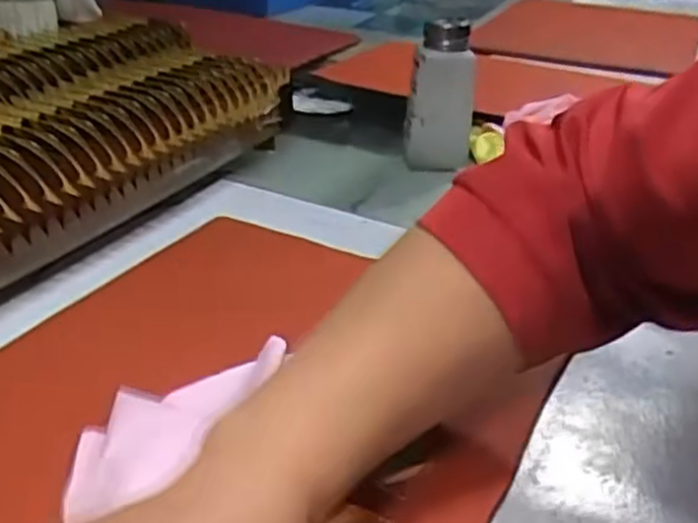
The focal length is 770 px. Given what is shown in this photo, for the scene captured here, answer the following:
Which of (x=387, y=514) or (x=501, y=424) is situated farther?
(x=501, y=424)

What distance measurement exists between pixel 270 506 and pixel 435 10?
1167 mm

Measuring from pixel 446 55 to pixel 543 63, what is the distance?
0.323 meters

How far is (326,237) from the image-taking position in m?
0.602

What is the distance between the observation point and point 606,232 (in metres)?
0.297

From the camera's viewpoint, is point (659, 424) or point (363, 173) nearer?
point (659, 424)

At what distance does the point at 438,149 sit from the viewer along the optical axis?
2.302 feet

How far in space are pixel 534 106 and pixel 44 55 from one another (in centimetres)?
43.8

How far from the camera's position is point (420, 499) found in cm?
33.6

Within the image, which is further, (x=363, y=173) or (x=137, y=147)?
(x=363, y=173)

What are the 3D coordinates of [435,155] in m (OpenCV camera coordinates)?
(0.078, -0.097, 0.703)

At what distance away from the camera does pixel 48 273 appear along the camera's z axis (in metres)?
0.486

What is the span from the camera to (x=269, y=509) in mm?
241

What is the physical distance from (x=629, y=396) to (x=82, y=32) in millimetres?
498

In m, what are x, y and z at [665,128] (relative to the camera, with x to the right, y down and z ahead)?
(0.113, -0.048, 0.281)

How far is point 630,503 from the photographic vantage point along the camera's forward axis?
352 mm

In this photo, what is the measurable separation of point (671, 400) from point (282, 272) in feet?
0.780

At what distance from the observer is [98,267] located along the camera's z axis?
512 millimetres

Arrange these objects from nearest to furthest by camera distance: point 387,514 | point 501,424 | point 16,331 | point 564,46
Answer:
point 387,514
point 501,424
point 16,331
point 564,46

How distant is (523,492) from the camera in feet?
1.153

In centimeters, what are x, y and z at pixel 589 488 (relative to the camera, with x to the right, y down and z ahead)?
(10.7, 10.2, 36.0)

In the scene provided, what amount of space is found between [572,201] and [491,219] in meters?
0.031

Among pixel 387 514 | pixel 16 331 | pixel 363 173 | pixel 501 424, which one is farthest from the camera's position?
pixel 363 173
